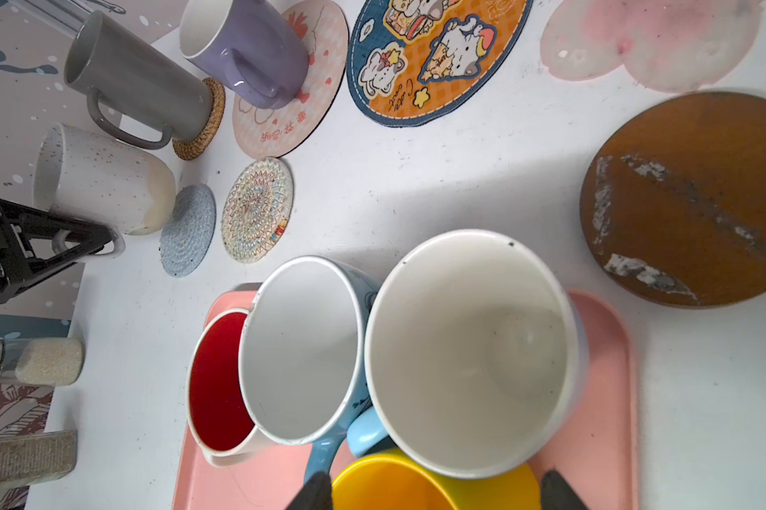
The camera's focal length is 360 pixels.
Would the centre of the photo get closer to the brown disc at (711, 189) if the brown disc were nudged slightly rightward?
no
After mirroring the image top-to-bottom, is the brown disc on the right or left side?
right
